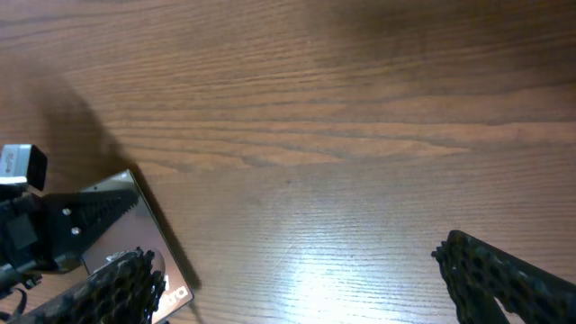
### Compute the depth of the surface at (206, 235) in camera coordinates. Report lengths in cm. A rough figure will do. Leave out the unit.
32

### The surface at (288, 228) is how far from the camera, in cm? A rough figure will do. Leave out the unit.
29

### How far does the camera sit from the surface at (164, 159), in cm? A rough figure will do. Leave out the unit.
33

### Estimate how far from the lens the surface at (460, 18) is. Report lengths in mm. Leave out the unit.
246

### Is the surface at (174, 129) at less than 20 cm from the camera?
no

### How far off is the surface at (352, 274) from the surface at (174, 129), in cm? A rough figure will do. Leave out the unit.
24

